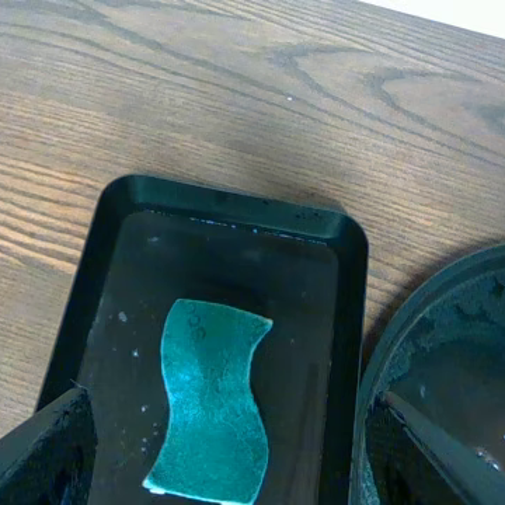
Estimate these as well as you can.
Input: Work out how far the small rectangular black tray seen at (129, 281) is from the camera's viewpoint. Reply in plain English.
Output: The estimated depth of the small rectangular black tray seen at (129, 281) from the camera is 32.8cm.
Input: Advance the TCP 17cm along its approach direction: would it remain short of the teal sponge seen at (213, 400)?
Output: no
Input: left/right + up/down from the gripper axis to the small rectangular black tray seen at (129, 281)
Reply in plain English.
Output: The alignment correction needed for the small rectangular black tray seen at (129, 281) in the tool frame is 7.3cm to the left and 9.0cm down.
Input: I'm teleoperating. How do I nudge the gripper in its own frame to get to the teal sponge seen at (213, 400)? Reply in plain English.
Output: The fingertips will meet the teal sponge seen at (213, 400) after a gripper-frame move of 1.1cm to the left, 12.8cm down and 13.6cm forward.
